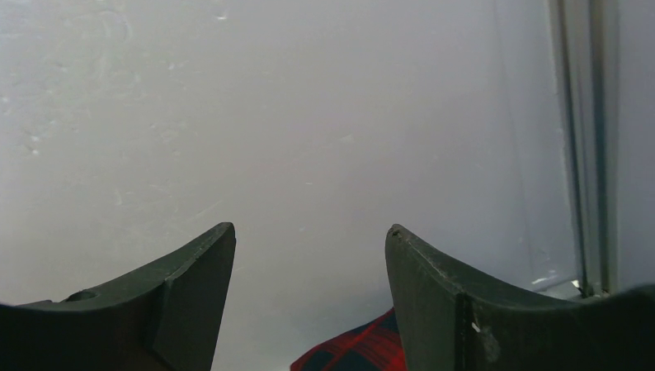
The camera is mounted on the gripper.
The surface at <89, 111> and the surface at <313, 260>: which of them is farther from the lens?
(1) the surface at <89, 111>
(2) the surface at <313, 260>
(2)
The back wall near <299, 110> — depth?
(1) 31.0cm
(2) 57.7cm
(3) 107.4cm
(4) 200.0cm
(1)
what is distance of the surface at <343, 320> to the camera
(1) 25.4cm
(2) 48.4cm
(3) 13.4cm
(2)
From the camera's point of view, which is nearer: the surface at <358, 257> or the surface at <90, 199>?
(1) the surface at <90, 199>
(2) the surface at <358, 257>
(1)
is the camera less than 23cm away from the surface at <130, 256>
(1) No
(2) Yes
(1)
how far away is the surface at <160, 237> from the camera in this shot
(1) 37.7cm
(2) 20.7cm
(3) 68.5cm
(1)
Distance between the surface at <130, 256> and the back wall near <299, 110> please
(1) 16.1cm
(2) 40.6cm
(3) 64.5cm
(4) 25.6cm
(4)
